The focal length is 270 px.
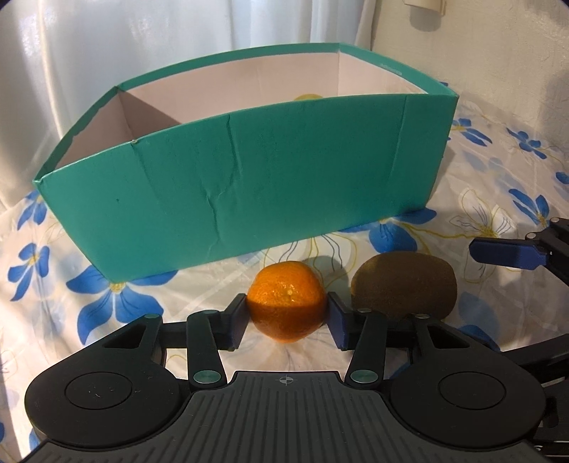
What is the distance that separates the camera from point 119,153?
0.108 m

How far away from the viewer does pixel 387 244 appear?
193 mm

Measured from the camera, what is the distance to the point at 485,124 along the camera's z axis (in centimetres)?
35.4

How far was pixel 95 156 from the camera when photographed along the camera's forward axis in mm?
105

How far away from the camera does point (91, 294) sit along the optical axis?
6.83 inches

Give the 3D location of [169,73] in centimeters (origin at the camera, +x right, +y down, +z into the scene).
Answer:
(-13.3, -18.7, 24.5)

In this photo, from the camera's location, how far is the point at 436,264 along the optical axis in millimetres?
141

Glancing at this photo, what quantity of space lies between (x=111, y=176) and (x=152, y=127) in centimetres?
21.4

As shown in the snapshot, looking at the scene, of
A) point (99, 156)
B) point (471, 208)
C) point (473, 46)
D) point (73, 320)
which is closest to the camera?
point (99, 156)

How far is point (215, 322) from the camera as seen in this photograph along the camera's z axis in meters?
0.098

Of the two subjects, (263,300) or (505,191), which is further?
(505,191)

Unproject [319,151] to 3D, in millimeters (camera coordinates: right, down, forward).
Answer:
(19, -47, 143)

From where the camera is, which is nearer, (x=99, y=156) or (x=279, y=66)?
(x=99, y=156)

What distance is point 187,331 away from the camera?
0.084m

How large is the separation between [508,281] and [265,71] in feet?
1.103

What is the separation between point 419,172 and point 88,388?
222 millimetres

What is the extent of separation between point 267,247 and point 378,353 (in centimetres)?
13.4
